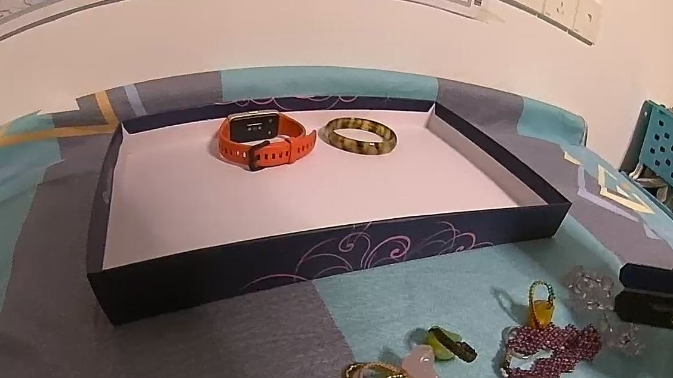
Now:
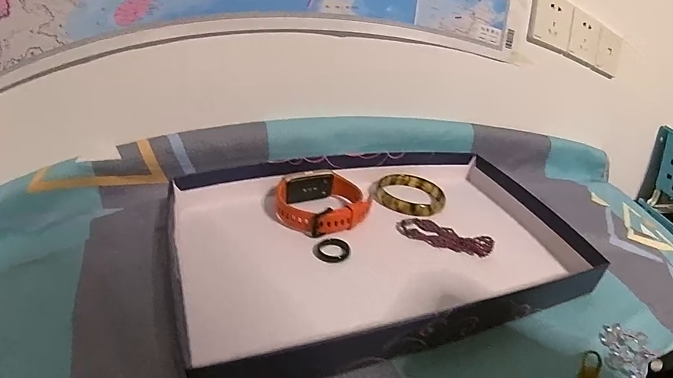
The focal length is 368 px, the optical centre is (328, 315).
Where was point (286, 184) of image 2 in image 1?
[229, 122]
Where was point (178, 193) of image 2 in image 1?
[126, 135]
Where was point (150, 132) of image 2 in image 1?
[108, 86]
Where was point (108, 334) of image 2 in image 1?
[42, 263]
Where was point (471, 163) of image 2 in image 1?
[430, 111]
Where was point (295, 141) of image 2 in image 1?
[248, 88]
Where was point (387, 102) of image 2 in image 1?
[346, 53]
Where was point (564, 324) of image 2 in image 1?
[517, 262]
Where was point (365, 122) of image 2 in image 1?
[322, 71]
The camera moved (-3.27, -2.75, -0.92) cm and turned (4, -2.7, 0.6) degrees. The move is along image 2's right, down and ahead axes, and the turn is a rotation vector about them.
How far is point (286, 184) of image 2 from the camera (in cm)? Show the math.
Same point in image 1: (229, 122)
Lens distortion: too large to triangulate
Estimated depth ≈ 26.6 cm
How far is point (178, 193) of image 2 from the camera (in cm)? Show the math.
Same point in image 1: (126, 135)
Lens distortion: too large to triangulate
Estimated depth ≈ 25.7 cm
